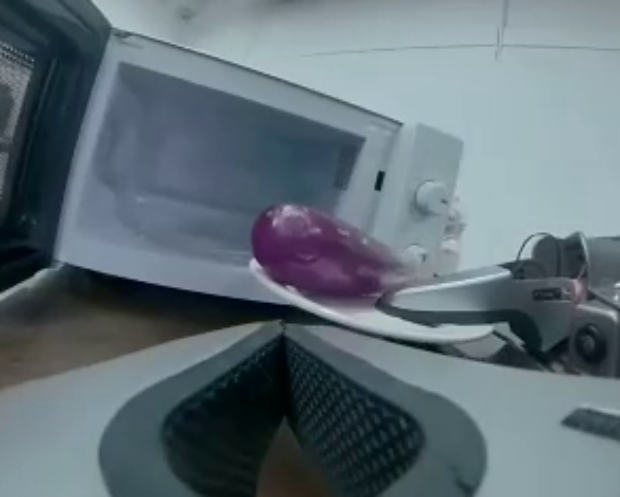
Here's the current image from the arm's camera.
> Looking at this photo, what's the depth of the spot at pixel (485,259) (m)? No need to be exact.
1.83 metres
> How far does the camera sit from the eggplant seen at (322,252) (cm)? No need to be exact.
17 centimetres
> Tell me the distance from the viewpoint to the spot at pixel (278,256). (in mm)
174 millimetres
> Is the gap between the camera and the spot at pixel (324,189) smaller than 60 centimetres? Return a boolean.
true
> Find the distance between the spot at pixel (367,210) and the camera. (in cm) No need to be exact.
37 centimetres
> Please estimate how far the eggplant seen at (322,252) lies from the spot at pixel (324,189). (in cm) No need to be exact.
26 centimetres
